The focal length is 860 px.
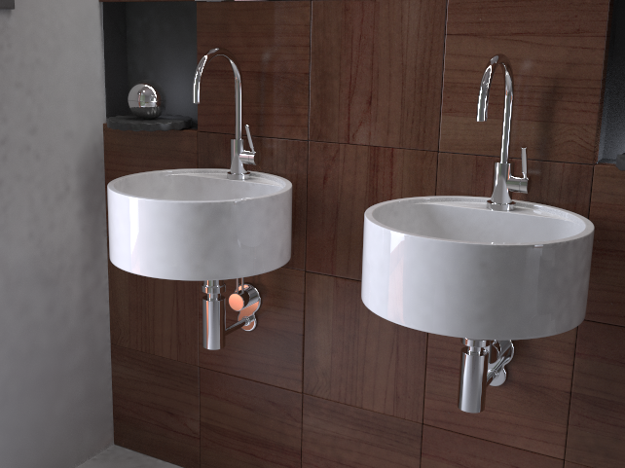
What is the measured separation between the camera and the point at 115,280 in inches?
94.3

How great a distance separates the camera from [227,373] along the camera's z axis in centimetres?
227

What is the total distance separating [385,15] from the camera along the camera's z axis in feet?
6.13

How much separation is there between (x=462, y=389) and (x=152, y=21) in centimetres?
127

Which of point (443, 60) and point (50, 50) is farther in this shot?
point (50, 50)

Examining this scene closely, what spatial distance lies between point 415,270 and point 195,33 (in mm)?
1061

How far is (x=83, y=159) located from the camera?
7.38 ft

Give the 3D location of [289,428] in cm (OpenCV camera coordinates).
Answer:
(-6, 50, 221)

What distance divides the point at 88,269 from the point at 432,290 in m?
1.17

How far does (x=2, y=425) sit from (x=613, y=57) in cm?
165

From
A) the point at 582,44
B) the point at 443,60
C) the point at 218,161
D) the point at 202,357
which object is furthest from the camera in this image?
the point at 202,357

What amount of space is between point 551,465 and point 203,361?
907 millimetres

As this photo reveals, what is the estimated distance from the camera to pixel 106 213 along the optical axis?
2359mm

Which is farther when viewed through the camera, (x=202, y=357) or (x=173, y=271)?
(x=202, y=357)

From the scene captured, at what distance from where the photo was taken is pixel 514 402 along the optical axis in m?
1.91

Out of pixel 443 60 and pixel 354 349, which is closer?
pixel 443 60

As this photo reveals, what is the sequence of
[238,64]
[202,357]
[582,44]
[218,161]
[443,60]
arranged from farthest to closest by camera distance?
[202,357]
[218,161]
[238,64]
[443,60]
[582,44]

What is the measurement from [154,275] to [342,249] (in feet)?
1.56

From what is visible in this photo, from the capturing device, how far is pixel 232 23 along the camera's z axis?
2050mm

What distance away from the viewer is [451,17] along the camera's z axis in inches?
71.0

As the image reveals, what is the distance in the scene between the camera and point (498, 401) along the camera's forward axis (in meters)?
1.93

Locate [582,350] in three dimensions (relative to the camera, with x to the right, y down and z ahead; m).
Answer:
(0.55, 0.24, 1.82)

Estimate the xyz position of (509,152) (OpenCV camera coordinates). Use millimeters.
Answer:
(391, -163, 1757)
